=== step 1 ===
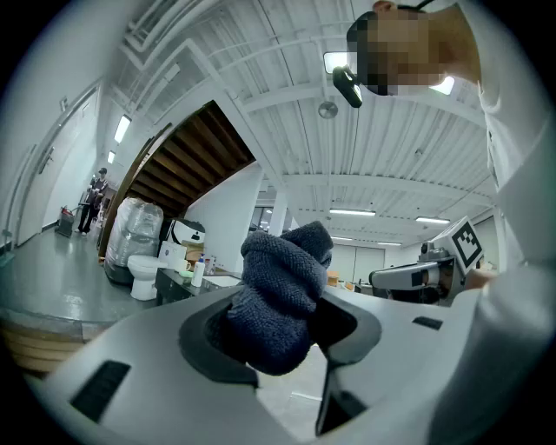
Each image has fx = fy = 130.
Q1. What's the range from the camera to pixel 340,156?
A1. About 1.95 m.

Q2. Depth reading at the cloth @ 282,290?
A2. That's 0.07 m.

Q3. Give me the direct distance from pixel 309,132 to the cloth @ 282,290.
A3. They're about 2.13 m apart.

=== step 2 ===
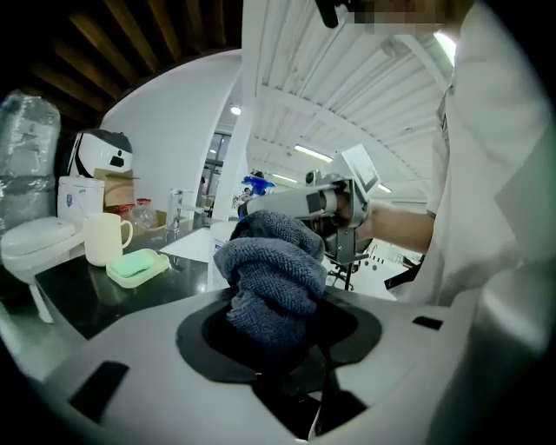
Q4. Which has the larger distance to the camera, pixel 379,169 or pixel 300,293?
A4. Pixel 379,169, by depth.

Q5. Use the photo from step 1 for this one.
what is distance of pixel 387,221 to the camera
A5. Close to 3.54 m.

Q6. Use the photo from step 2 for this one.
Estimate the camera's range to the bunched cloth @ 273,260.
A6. Its depth is about 0.07 m.

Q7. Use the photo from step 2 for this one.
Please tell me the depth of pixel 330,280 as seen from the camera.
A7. Maybe 2.15 m.

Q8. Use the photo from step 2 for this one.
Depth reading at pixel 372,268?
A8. Looks like 1.93 m.

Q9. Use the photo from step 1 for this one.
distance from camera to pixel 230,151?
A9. That's 2.05 m.

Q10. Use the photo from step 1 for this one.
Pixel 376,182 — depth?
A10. Its depth is about 2.07 m.

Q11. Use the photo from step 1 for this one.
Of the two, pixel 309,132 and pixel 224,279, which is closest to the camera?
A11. Pixel 224,279 is nearer.

